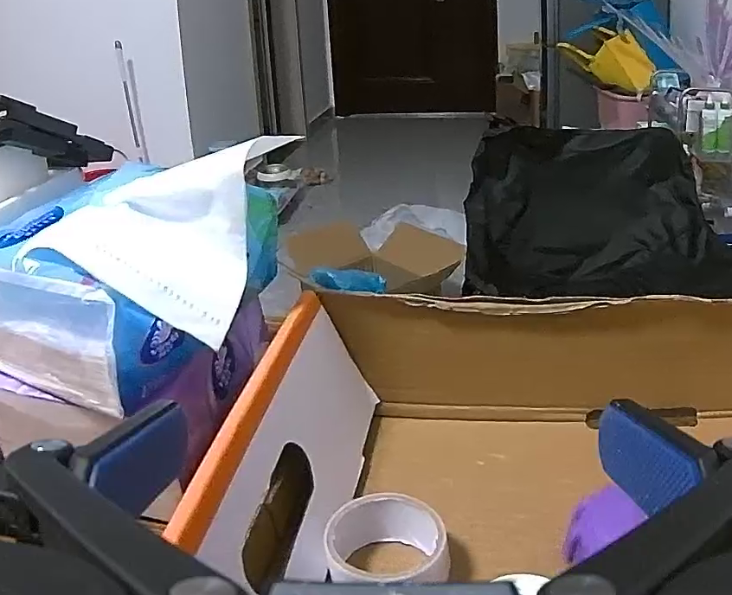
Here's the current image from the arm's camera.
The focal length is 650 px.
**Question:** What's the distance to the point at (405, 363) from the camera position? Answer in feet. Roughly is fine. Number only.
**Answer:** 1

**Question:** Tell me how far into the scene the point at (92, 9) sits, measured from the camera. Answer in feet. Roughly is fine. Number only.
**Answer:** 8

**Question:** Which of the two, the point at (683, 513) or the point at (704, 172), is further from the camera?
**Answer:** point at (704, 172)

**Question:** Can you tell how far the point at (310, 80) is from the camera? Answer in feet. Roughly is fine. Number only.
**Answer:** 13

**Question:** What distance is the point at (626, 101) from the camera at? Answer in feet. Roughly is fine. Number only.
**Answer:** 7

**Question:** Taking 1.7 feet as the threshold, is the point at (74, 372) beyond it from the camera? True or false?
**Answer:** false

